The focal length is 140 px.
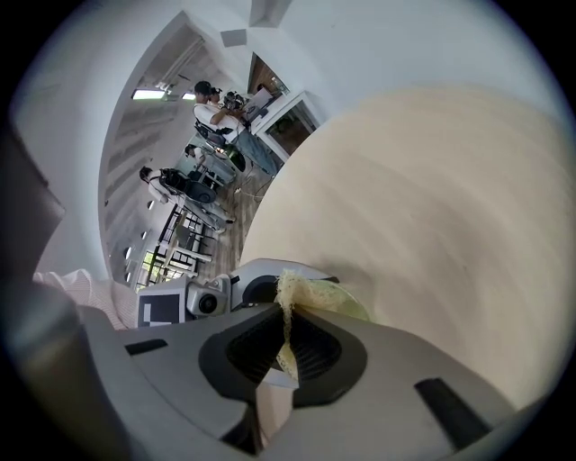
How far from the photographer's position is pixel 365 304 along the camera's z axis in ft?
0.461

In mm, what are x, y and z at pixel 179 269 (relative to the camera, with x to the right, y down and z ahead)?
(-1876, 627, 1911)

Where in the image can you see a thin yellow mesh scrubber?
(290, 295)

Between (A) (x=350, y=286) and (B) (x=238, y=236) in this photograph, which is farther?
(B) (x=238, y=236)

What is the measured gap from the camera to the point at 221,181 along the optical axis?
314.7 cm

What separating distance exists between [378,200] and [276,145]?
119.7cm

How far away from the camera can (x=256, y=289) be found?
5.27 inches

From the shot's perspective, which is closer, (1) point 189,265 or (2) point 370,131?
(2) point 370,131

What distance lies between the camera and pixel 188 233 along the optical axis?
1.985m

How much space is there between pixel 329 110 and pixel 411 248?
135.1cm

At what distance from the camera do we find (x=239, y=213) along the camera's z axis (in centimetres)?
205.9

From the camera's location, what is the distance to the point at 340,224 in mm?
205

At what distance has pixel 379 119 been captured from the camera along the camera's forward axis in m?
0.233

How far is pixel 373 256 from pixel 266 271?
0.134 meters

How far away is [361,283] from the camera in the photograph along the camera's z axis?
0.155m

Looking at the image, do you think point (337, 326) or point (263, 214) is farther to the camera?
point (263, 214)

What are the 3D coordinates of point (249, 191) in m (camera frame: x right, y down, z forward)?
(-0.670, -0.697, 2.185)

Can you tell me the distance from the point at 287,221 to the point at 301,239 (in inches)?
2.41
